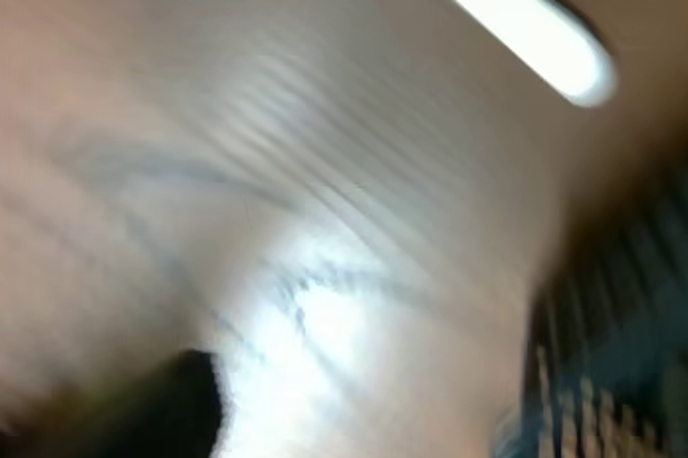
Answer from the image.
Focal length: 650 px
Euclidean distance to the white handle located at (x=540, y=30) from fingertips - 6.4 in
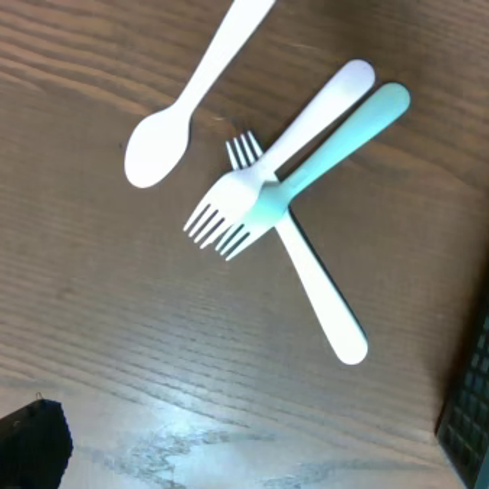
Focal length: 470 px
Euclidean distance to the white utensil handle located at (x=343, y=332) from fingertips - 8.4 in
